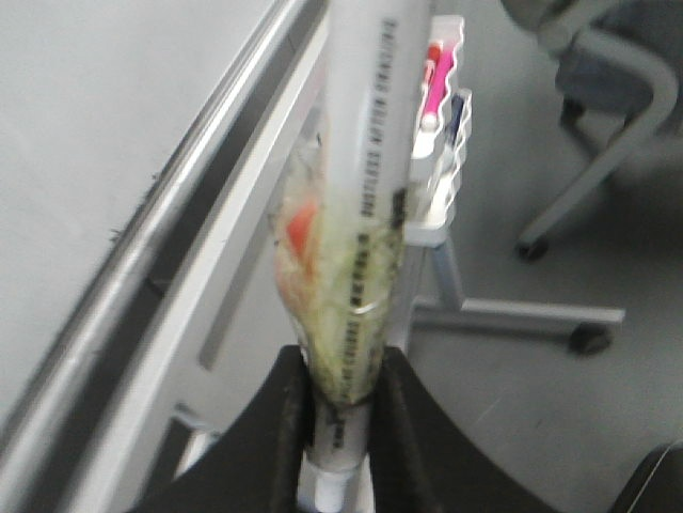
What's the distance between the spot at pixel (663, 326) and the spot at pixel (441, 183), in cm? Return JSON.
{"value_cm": 74.3}
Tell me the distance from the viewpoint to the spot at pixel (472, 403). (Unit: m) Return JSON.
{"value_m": 1.036}
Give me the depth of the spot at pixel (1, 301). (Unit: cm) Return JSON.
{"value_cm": 16.0}
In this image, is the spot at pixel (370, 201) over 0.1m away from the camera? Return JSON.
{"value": false}
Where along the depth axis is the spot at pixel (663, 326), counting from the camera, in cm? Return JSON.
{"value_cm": 101.4}
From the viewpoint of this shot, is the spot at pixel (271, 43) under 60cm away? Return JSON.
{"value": true}
